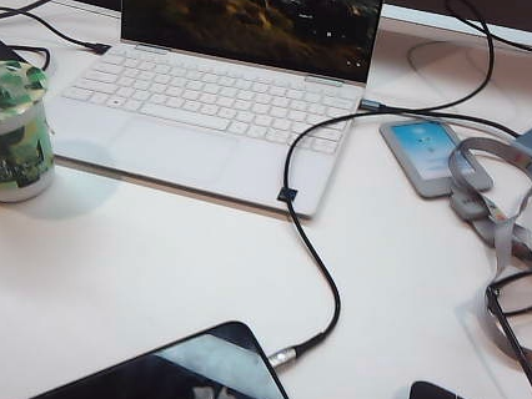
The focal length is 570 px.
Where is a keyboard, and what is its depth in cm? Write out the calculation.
Position in the image: (229, 99)
Edges: (84, 73), (330, 117)
Span in pixels = sqrt((330 - 84)^2 + (117 - 73)^2) = 250 px
Actual span: about 27.5 cm
Depth = focal length * actual span / span in pixels = 570 * 27.5 / 250 = 62.7 cm
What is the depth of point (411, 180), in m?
0.50
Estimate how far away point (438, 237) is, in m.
0.46
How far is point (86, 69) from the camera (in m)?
0.63
